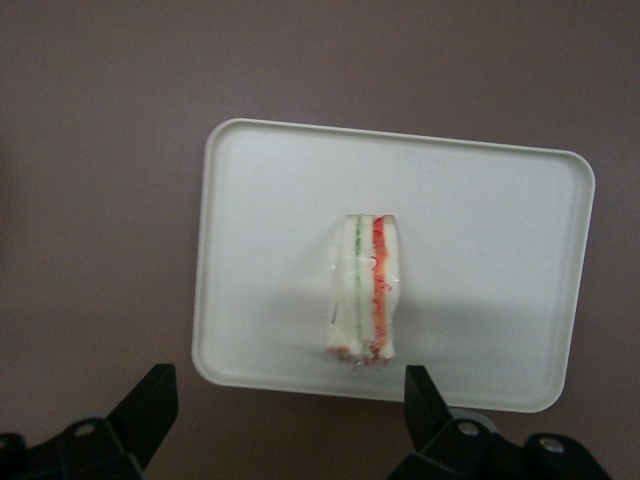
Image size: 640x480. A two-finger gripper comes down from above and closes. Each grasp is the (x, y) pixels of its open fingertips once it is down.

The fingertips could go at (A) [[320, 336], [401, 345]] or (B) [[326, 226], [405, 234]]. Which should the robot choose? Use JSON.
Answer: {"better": "A", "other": "slips"}

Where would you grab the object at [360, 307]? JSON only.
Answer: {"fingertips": [[313, 333], [412, 324]]}

